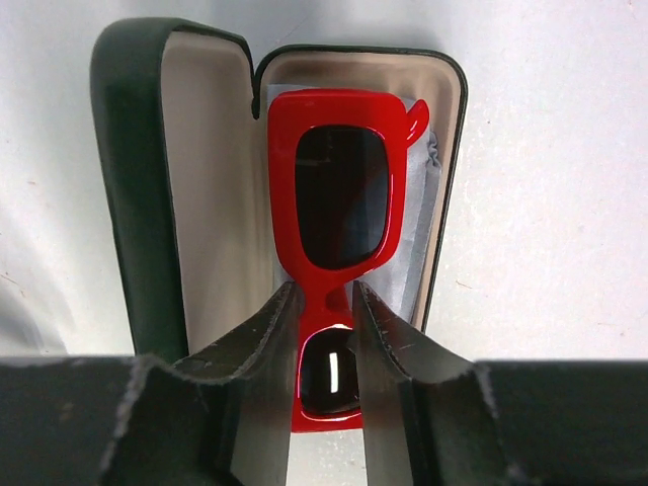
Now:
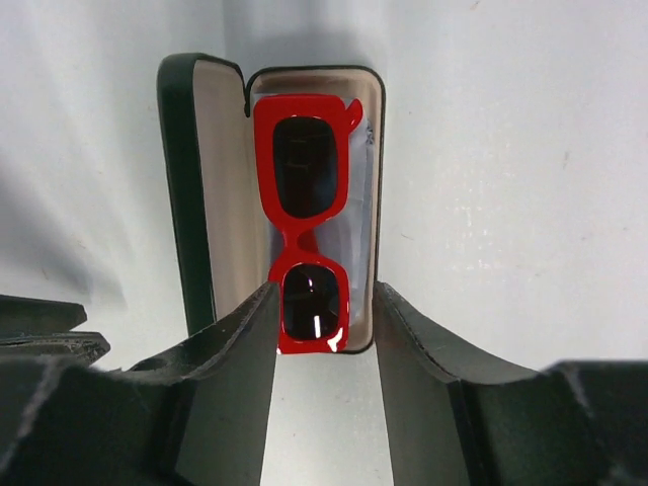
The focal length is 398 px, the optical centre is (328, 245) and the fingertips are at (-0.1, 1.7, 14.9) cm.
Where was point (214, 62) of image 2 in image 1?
[203, 35]
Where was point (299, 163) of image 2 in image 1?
[334, 193]
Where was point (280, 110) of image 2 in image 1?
[311, 114]
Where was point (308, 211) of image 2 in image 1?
[342, 259]
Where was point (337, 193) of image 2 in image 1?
[385, 236]
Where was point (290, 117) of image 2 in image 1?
[324, 125]
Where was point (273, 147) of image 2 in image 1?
[298, 168]
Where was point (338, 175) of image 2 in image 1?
[389, 210]
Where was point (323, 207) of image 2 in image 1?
[363, 253]
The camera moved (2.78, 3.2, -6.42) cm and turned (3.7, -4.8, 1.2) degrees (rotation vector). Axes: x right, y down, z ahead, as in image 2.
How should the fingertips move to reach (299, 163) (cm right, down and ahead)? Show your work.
Match in image 1: (334, 193)
Lens distortion: small
Without the rotation = (334, 193) rotated by (-3.7, 4.8, -1.2) degrees = (367, 218)
Disparity in x = 367 - 299 = 68 px
Pixels from centre = 367 - 328 = 39 px
Depth = (focal length * move right - pixels from centre * move ahead) / disparity = (398 * 2.78 - 39 * (-6.42)) / 68 = (1106.44 - (-250.38)) / 68 = 1356.82 / 68 = 20.0 cm
Right of the camera = (x - centre x) * depth / focal length = (299 - 328) * 20.0 / 398 = -1.5 cm
Down from the camera = (y - centre y) * depth / focal length = (163 - 245) * 20.0 / 398 = -4.1 cm
Offset = (right, down, depth) - fingertips = (-1.5, -4.1, 20.0) - (-0.1, 1.7, 14.9) = (-1.4, -5.8, 5.1) cm
Would the fingertips close on that exact spot? no
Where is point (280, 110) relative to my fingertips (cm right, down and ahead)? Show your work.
Match in image 1: (311, 114)
Lens distortion: small
Without the rotation = (311, 114) rotated by (-3.7, 4.8, -1.2) degrees = (342, 142)
Disparity in x = 342 - 280 = 62 px
Pixels from centre = 342 - 328 = 14 px
Depth = (focal length * move right - pixels from centre * move ahead) / disparity = (398 * 2.78 - 14 * (-6.42)) / 62 = (1106.44 - (-89.88)) / 62 = 1196.32 / 62 = 19.3 cm
Right of the camera = (x - centre x) * depth / focal length = (280 - 328) * 19.3 / 398 = -2.3 cm
Down from the camera = (y - centre y) * depth / focal length = (110 - 245) * 19.3 / 398 = -6.5 cm
Offset = (right, down, depth) - fingertips = (-2.3, -6.5, 19.3) - (-0.1, 1.7, 14.9) = (-2.2, -8.2, 4.4) cm
Would the fingertips close on that exact spot? no
